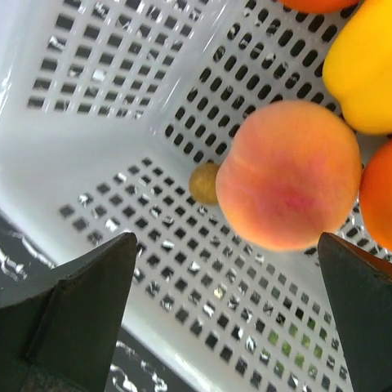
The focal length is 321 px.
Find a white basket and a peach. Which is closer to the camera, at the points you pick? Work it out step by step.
White basket: at (89, 122), depth ≈ 18.9 cm
Peach: at (288, 175), depth ≈ 15.0 cm
Comparison: 15.0 < 18.9
Closer to the camera: peach
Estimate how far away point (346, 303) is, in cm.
11.6
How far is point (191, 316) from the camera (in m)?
0.166
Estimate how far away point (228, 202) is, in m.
0.167
